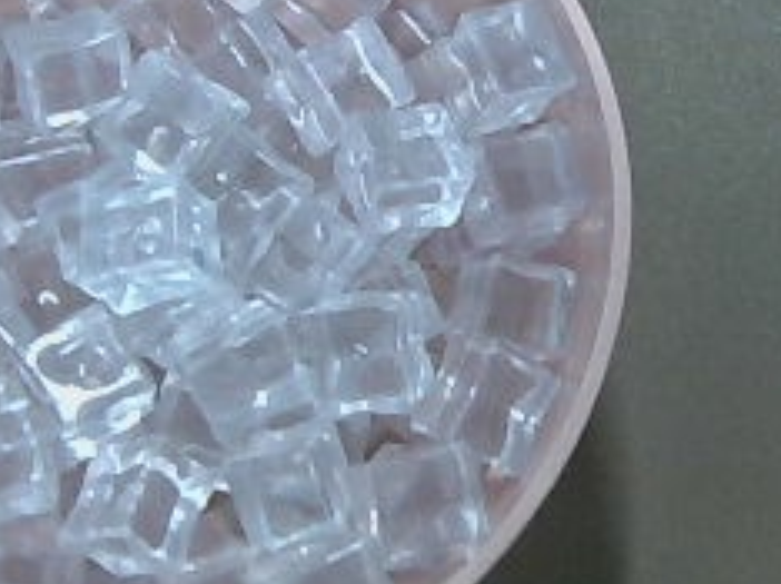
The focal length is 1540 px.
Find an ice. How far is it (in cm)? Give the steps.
Pixel: (68, 61)
Edges: (14, 82), (128, 57)
Size in pixels = √((128 − 14)² + (82 − 57)²) = 117 px
Real size ≈ 2.6 cm
Depth = focal length × real size / size in pixels = 1540 × 2.6 / 117 = 34.2 cm
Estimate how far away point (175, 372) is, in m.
0.342
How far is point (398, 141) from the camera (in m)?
0.345
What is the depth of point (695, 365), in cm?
39.2
